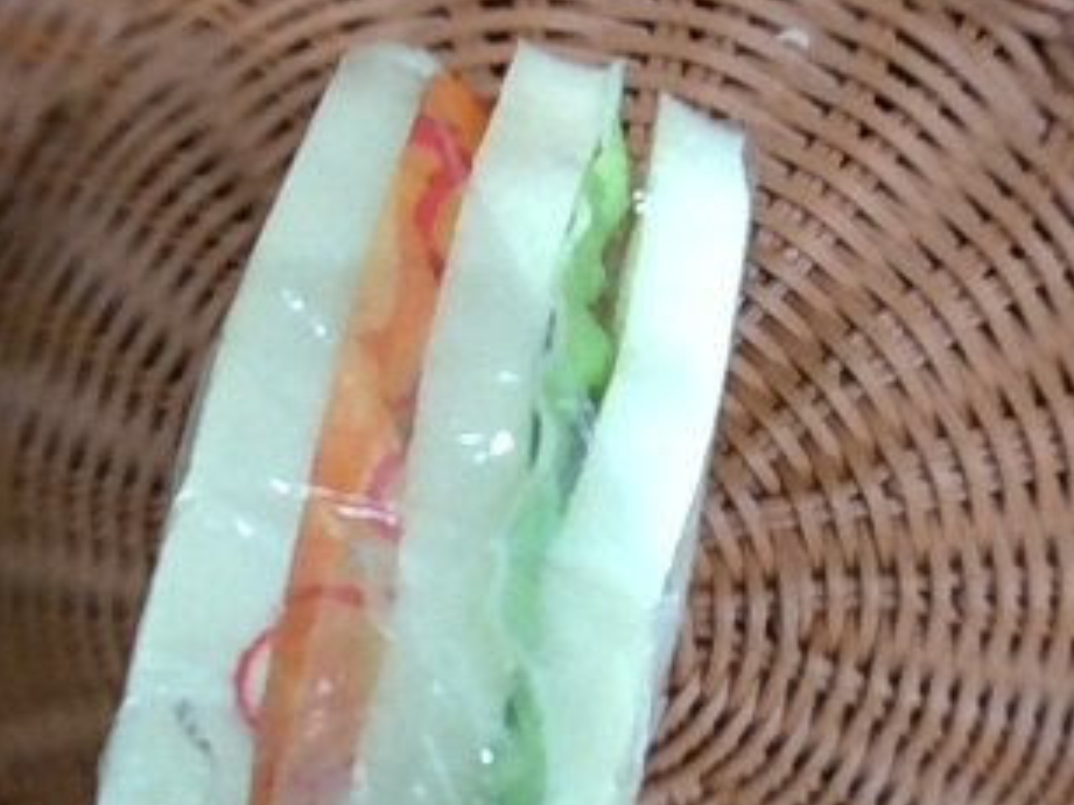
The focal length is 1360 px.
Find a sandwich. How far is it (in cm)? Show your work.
Pixel: (400, 656)
Edge pixels: (128, 679), (636, 795)
Size in pixels = √((636 - 128)² + (795 - 679)²) = 521 px
True size ≈ 4.7 cm
Distance from the camera = focal length · true size / size in pixels = 1360 · 4.7 / 521 = 12.3 cm
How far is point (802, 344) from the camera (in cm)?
21.0
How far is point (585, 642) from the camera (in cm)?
12.6
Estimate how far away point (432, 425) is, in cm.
12.8
